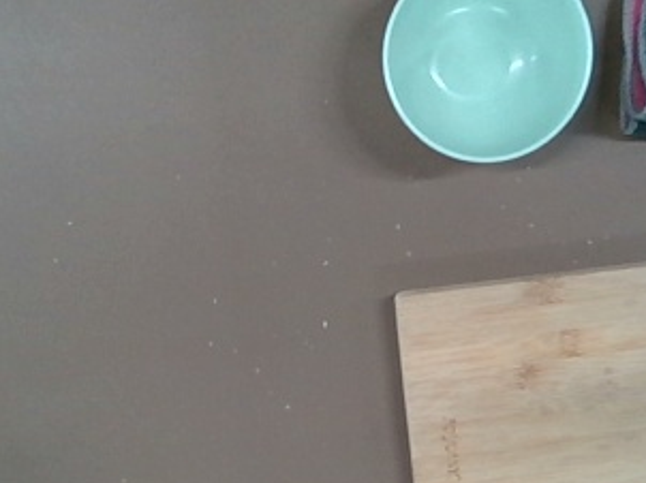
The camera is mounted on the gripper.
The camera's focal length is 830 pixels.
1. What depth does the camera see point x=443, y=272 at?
541mm
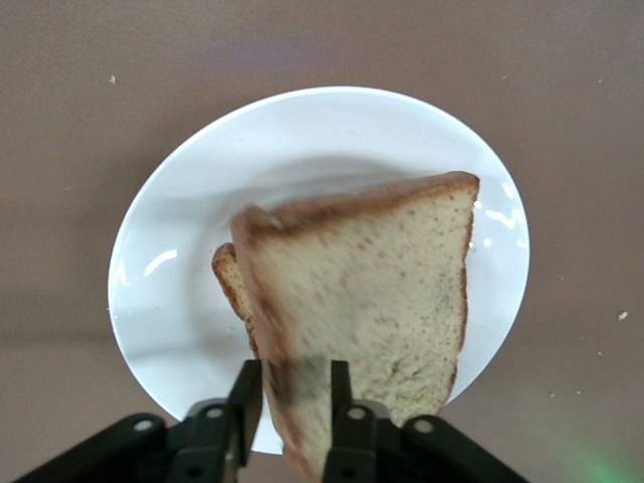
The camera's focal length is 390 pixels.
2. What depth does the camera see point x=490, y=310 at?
234mm
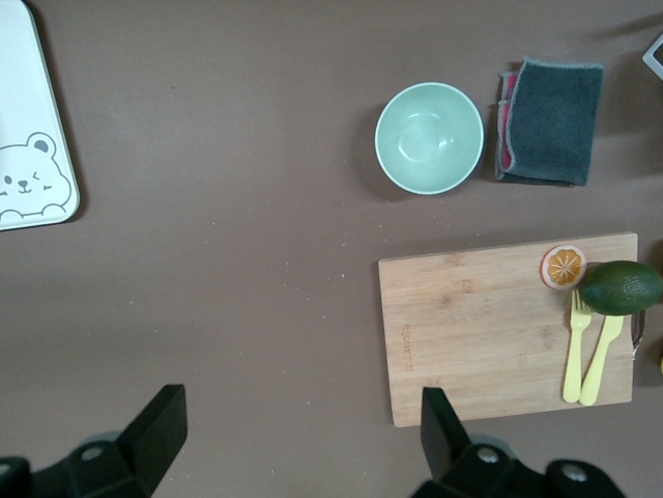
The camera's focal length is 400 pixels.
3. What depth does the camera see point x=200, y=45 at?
470mm
